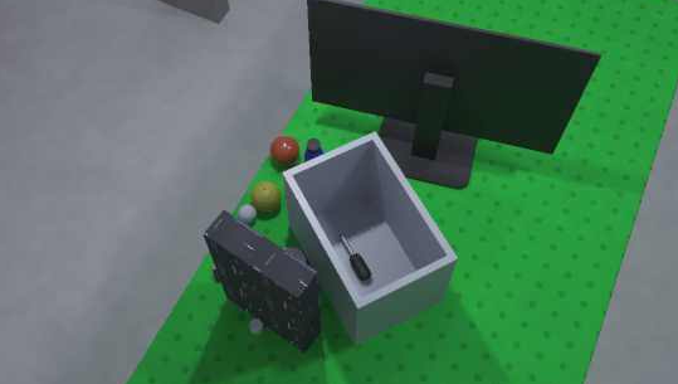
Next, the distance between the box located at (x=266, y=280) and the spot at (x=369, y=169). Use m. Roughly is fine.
0.4 m

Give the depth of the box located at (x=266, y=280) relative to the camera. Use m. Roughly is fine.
1.2 m

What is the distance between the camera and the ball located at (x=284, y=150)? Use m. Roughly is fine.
1.6 m

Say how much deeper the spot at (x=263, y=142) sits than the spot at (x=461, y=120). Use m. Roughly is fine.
1.1 m

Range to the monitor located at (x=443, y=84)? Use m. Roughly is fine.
1.4 m

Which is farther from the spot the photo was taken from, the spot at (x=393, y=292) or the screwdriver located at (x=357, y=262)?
the screwdriver located at (x=357, y=262)

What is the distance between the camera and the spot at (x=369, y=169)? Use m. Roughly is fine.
1.5 m

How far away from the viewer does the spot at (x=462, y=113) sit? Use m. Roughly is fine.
1.5 m

